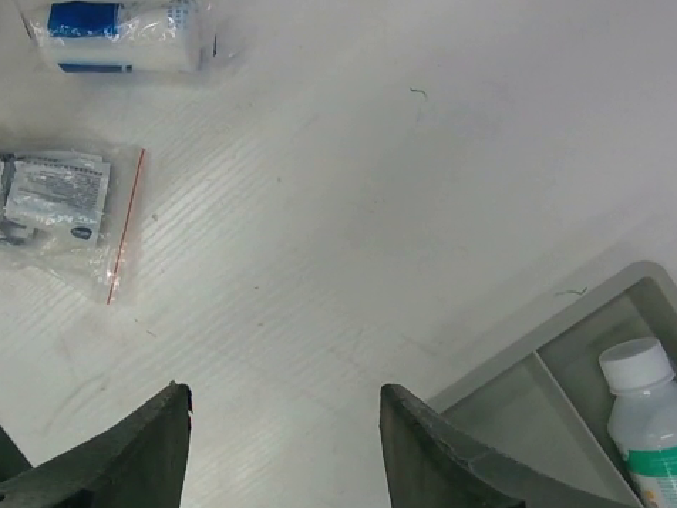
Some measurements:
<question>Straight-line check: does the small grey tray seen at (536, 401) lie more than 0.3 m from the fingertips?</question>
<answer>Nope.</answer>
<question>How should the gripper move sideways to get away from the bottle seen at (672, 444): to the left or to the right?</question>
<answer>Left.</answer>
